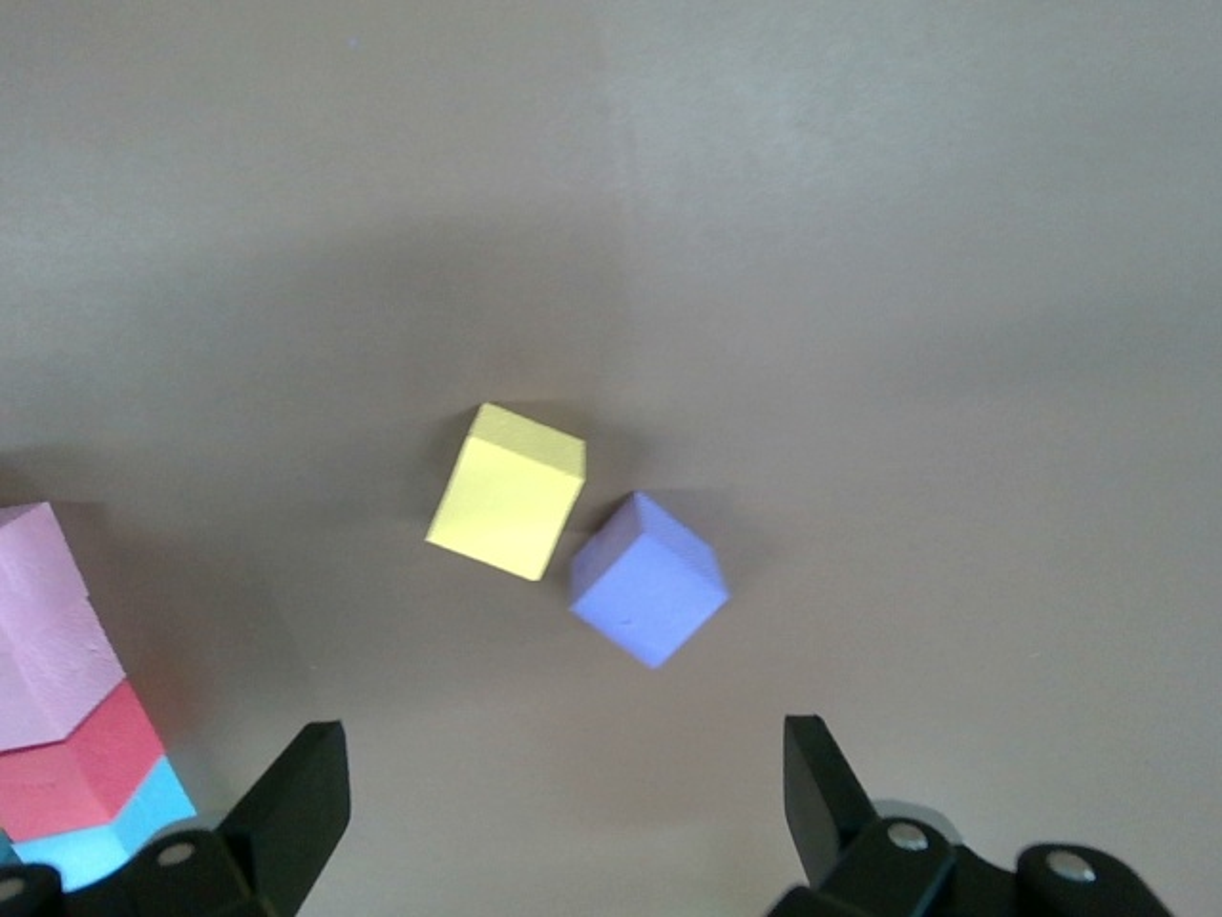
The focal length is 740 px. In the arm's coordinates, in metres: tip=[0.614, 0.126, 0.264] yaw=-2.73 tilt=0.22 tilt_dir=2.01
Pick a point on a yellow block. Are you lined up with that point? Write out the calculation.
Yellow block: pixel (520, 472)
Where the gripper would land: (587, 410)
Error right in the picture: about -0.032 m
Error up in the picture: about -0.014 m
Picture right, in the arm's axes = (cos(yaw), sin(yaw)) = (cos(-2.73), sin(-2.73)) = (-0.916, -0.400)
Picture up, in the arm's axes = (-sin(yaw), cos(yaw)) = (0.400, -0.916)
Move = error right * picture right + error up * picture up = -0.032 * (-0.916, -0.400) + (-0.014) * (0.400, -0.916) = (0.024, 0.026) m
Target = tip + move = (0.614, 0.126) + (0.024, 0.026) = (0.638, 0.152) m
Distance to move = sqrt(0.024^2 + 0.026^2) = 0.035 m
Lined up (within 0.02 m)? 0.035 >= 0.02, so no
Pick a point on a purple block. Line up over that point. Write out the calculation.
Purple block: pixel (646, 577)
Where the gripper would land: (587, 410)
Error right in the picture: about 0.029 m
Error up in the picture: about -0.075 m
Picture right, in the arm's axes = (cos(yaw), sin(yaw)) = (cos(-2.73), sin(-2.73)) = (-0.916, -0.400)
Picture up, in the arm's axes = (-sin(yaw), cos(yaw)) = (0.400, -0.916)
Move = error right * picture right + error up * picture up = 0.029 * (-0.916, -0.400) + (-0.075) * (0.400, -0.916) = (-0.057, 0.057) m
Target = tip + move = (0.614, 0.126) + (-0.057, 0.057) = (0.557, 0.183) m
Distance to move = sqrt((-0.057)^2 + 0.057^2) = 0.081 m
Lined up already (within 0.02 m)? 0.081 >= 0.02, so no
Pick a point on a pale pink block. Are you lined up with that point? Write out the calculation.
Pale pink block: pixel (62, 667)
Where the gripper would land: (587, 410)
Error right in the picture: about -0.301 m
Error up in the picture: about -0.135 m
Picture right, in the arm's axes = (cos(yaw), sin(yaw)) = (cos(-2.73), sin(-2.73)) = (-0.916, -0.400)
Picture up, in the arm's axes = (-sin(yaw), cos(yaw)) = (0.400, -0.916)
Move = error right * picture right + error up * picture up = -0.301 * (-0.916, -0.400) + (-0.135) * (0.400, -0.916) = (0.222, 0.244) m
Target = tip + move = (0.614, 0.126) + (0.222, 0.244) = (0.836, 0.370) m
Distance to move = sqrt(0.222^2 + 0.244^2) = 0.330 m
Lined up (within 0.02 m)? 0.330 >= 0.02, so no
